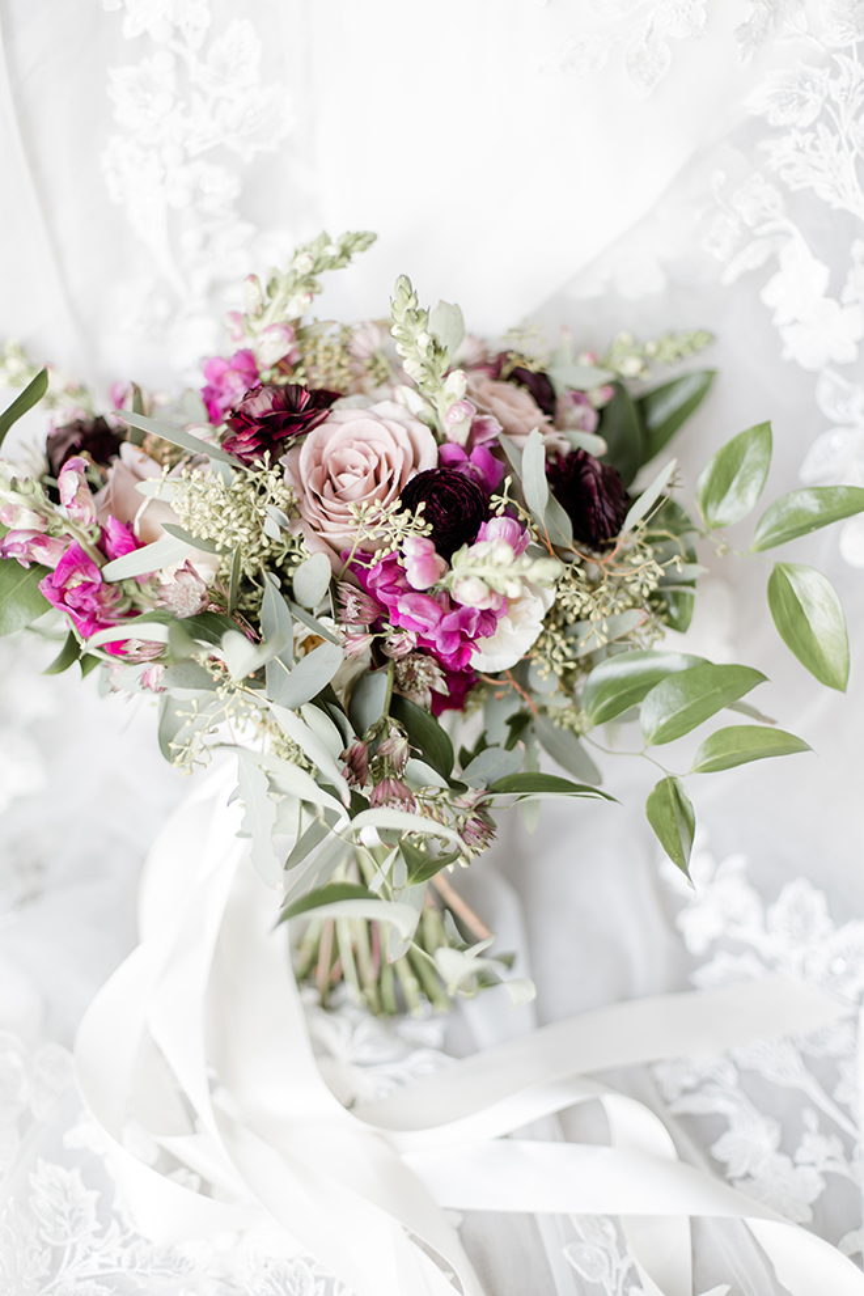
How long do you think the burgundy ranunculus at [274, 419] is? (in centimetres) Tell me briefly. Probably 5.0 centimeters.
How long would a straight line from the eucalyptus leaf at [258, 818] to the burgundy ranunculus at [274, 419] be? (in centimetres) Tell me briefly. Straight line: 15.6 centimeters.
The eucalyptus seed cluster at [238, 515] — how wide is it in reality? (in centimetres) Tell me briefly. Best guess: 5.5 centimeters.
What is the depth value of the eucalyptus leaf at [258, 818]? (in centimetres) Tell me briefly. Approximately 40.0 centimeters.
